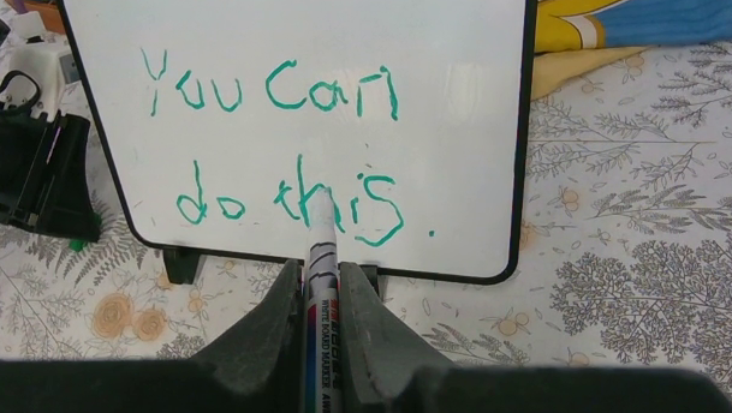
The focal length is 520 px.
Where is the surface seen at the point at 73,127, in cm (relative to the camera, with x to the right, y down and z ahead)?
(-23.4, -6.3, 39.9)

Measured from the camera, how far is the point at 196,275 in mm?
426

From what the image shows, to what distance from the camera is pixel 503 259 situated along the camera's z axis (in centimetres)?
34.4

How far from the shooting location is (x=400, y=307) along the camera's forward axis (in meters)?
0.377

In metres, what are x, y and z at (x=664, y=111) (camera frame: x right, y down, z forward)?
(0.218, -0.070, 0.397)

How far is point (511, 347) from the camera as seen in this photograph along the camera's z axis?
0.347 meters

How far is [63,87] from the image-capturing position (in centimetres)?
39.1

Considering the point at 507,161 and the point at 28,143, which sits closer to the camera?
the point at 507,161

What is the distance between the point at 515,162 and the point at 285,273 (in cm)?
20.9

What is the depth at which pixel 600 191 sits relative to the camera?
381 millimetres

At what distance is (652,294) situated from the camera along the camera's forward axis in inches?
13.52

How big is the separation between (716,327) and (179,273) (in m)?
0.366

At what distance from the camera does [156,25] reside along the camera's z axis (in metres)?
0.316

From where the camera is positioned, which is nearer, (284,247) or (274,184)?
(274,184)

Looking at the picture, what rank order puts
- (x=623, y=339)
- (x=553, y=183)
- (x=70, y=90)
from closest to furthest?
(x=623, y=339) → (x=553, y=183) → (x=70, y=90)

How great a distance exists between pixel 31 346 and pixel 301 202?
28.8 cm

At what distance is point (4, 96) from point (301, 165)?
0.261 meters

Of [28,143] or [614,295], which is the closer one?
[614,295]

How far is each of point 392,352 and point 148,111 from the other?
1.052ft

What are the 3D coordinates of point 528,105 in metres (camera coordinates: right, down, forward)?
(0.086, -0.055, 0.286)

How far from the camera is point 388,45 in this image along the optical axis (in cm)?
28.6

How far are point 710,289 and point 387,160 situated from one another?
0.712 feet

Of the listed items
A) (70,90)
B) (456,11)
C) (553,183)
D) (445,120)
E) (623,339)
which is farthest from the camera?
(70,90)
